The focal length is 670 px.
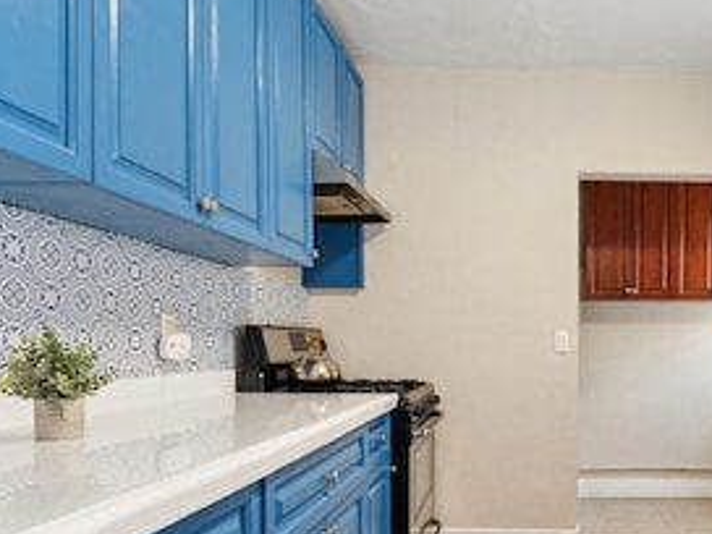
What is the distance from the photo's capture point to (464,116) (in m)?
3.42

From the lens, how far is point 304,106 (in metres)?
2.61

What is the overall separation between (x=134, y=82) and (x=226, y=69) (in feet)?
1.54

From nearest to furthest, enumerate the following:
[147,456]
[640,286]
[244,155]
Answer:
[147,456]
[244,155]
[640,286]

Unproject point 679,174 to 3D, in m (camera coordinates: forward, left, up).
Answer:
(3.13, -1.63, 0.48)

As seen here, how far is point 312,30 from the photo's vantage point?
276cm

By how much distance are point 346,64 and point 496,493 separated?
216 cm

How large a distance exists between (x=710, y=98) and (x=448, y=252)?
1.53 metres

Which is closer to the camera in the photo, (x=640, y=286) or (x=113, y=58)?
(x=113, y=58)

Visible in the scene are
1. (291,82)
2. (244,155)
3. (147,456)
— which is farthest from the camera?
(291,82)

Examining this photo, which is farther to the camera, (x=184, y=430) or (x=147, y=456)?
(x=184, y=430)

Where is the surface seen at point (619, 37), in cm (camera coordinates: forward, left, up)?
(293, -120, 103)

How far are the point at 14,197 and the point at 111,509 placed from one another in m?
0.98

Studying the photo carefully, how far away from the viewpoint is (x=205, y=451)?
4.05 feet

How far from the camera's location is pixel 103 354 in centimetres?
196

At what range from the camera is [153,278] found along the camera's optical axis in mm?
2221

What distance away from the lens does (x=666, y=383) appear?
14.3 feet

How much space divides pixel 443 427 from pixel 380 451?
0.97 meters

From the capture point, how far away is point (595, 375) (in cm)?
449

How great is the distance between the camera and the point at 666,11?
266cm

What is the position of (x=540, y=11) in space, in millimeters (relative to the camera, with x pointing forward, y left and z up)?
(2819, -796, 1058)

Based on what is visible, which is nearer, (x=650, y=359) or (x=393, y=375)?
(x=393, y=375)

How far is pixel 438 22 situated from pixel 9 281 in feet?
6.77
